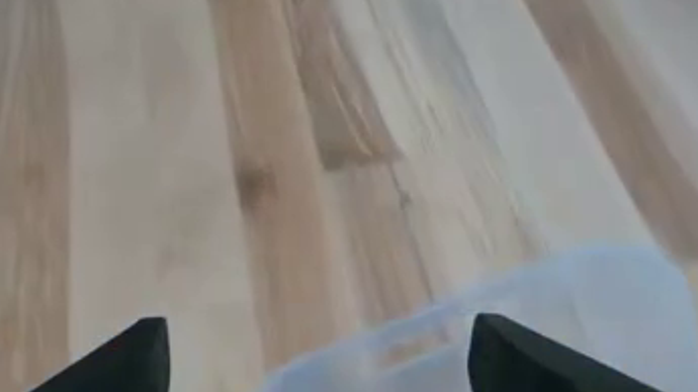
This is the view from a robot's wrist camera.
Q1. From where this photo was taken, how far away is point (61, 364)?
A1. 27.4 cm

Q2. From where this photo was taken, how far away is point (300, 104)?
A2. 35.3 cm

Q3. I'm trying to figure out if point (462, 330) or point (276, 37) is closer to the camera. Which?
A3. point (462, 330)

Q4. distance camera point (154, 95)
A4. 36.1 cm

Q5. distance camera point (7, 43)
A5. 39.2 cm

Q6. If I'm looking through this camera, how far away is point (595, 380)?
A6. 8.2 cm

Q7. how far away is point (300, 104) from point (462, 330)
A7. 14.8 cm

